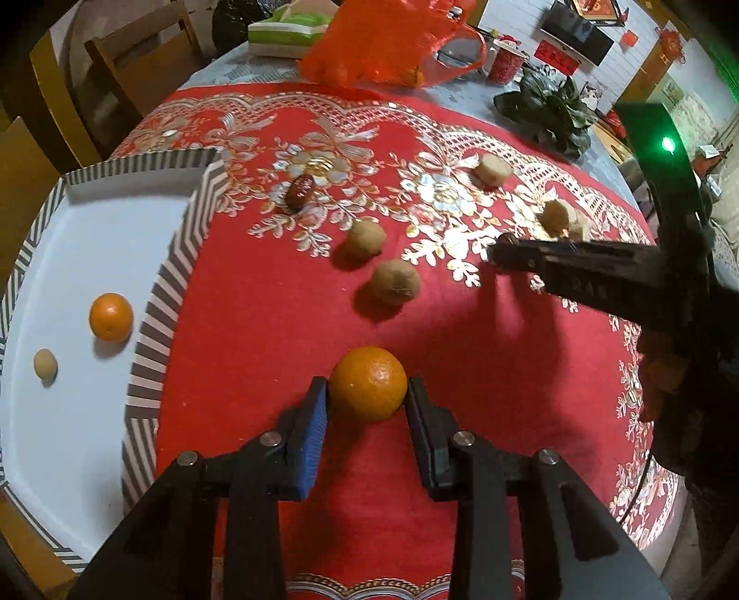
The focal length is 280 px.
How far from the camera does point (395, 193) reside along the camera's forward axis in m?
0.210

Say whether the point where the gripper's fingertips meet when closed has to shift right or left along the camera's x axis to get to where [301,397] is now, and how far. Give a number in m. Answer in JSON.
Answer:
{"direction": "left", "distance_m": 0.036}

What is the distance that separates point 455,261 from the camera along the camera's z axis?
0.195 metres

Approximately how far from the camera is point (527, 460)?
0.068 meters

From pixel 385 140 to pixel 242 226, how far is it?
15.6 centimetres

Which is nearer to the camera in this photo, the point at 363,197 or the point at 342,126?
the point at 363,197

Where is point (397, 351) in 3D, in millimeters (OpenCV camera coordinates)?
(18, 24, 166)

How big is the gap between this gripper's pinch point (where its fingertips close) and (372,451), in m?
0.046

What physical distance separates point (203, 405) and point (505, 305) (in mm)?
210

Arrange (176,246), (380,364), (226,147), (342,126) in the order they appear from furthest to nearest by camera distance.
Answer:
(342,126), (226,147), (176,246), (380,364)

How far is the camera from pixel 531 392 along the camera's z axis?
0.554 feet

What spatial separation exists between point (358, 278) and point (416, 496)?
0.139 m

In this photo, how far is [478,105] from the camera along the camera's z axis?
31.9 centimetres

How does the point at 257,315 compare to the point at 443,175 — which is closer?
the point at 257,315

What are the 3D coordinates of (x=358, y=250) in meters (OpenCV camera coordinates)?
(-0.006, -0.037, 0.171)

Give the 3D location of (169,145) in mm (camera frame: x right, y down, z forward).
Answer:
(-206, -173, 205)

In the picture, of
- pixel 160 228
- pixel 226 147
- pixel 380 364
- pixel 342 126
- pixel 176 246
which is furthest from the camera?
pixel 342 126

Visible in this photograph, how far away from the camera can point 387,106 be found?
10.20 inches

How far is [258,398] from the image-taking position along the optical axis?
0.145 metres

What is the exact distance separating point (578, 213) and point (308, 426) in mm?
317

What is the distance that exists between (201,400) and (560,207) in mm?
327

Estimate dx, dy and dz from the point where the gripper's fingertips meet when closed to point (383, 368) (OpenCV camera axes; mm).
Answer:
(7, -12, -22)

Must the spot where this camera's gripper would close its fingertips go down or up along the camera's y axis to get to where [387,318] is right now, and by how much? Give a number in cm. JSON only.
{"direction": "up", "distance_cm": 3.0}

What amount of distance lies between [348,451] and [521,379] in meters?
0.124

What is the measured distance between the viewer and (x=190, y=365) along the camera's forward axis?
0.472 ft

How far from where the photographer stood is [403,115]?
0.842ft

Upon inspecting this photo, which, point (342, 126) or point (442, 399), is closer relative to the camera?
point (442, 399)
